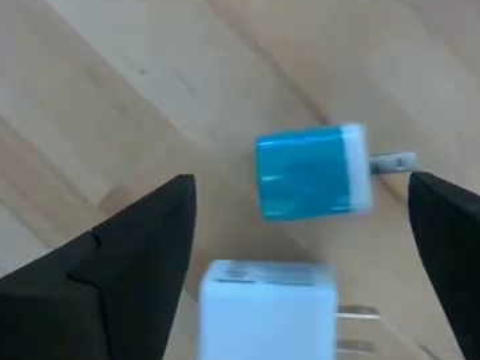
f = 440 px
forward reach from fingertips to the white adapter: 0.7 inches
the white adapter L/R of the jaws: Left
